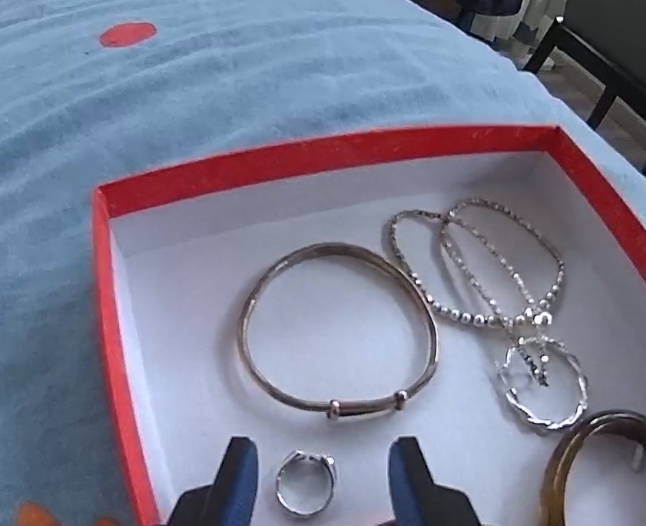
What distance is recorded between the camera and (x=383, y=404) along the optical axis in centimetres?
14.5

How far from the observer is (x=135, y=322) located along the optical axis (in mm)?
157

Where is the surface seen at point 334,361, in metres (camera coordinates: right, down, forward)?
(0.004, 0.033, 0.157)

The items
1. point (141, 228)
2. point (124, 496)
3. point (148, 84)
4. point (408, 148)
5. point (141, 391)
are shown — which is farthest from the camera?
point (148, 84)

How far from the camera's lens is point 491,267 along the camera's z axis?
19.2 cm

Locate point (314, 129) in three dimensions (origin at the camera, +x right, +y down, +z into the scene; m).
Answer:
(-0.004, -0.068, 0.235)

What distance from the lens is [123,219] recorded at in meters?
0.157

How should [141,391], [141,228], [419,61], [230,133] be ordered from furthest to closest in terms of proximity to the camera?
[419,61]
[230,133]
[141,228]
[141,391]

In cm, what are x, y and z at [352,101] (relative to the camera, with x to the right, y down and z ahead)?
(1.6, -9.1, 25.5)

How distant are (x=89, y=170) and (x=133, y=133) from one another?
0.106 feet

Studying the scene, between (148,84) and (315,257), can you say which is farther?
(148,84)

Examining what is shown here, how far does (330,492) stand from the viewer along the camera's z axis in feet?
0.421

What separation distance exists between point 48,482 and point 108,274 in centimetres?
6.7

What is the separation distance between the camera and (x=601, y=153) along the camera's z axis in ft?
0.955

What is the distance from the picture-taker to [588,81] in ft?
5.129

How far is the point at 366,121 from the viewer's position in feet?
0.803

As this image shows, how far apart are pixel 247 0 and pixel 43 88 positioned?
0.664ft

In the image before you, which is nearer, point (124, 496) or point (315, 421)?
point (124, 496)

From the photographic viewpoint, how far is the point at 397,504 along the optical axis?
99 millimetres

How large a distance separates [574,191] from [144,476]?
8.22 inches

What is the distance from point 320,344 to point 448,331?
49 mm

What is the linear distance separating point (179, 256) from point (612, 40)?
0.931 m

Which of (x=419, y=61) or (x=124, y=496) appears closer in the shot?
(x=124, y=496)
